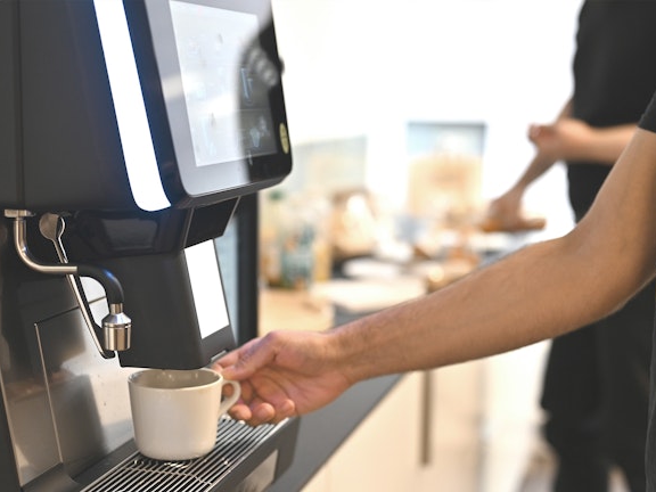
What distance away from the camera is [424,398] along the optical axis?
1791 millimetres

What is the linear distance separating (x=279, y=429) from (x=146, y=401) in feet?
0.66

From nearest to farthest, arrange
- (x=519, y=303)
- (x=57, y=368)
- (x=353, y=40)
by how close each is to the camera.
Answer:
(x=57, y=368) < (x=519, y=303) < (x=353, y=40)

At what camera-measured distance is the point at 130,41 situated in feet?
2.25

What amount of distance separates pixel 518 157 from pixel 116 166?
9.75ft

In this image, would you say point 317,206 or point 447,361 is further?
point 317,206

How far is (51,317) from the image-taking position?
32.7 inches

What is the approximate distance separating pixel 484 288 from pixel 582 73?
4.20ft

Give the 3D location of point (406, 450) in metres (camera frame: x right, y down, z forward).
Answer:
(0.14, 0.37, 1.63)

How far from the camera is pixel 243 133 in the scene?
80 cm

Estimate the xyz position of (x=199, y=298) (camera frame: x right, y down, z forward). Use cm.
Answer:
(-12, 5, 83)

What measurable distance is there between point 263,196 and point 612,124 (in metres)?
0.82

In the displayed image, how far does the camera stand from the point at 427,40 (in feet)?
11.1

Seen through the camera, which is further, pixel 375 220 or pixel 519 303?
pixel 375 220

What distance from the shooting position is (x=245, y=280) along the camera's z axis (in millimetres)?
1334

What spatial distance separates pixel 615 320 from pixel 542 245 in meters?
1.04

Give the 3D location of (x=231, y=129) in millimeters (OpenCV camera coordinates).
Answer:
(-84, -101, 780)

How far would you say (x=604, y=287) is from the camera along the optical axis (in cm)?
102

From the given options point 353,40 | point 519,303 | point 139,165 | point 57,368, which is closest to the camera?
point 139,165

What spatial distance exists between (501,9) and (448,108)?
0.43 meters

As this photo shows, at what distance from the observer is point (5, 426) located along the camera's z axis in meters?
0.76

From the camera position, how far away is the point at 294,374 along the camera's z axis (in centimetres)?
105

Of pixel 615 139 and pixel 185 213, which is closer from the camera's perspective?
pixel 185 213
